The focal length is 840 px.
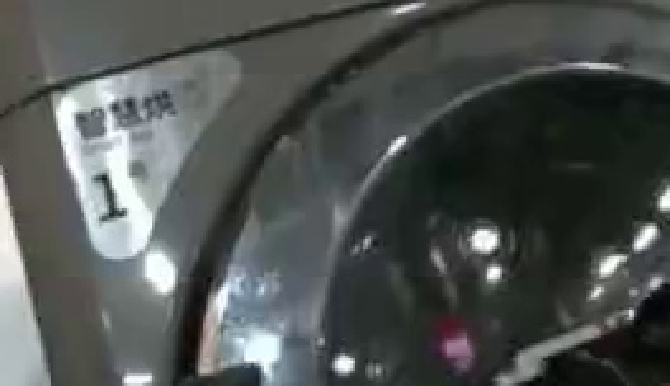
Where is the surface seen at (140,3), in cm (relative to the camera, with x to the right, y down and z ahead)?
(-13.0, -12.8, 57.1)

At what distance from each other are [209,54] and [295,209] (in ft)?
0.42

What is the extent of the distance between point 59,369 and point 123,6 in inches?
9.41

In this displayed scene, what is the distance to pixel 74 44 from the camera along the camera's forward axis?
554 millimetres

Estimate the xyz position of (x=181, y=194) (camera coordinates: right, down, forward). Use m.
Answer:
(-0.095, 0.001, 0.529)

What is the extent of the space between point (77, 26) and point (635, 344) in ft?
1.31

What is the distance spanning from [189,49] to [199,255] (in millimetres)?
142

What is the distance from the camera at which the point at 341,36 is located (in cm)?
58.5

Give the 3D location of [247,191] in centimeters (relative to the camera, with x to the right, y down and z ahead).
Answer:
(-5.3, -0.1, 51.9)

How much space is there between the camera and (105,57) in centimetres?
55.1

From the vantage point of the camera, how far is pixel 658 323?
37.7 cm

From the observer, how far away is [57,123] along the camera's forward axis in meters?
0.54

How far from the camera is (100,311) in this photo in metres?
0.50

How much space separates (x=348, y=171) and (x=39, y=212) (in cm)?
19.6

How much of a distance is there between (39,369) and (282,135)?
0.85m

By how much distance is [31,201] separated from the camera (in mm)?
538

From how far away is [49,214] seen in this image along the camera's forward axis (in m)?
0.53

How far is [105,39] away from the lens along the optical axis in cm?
55.7
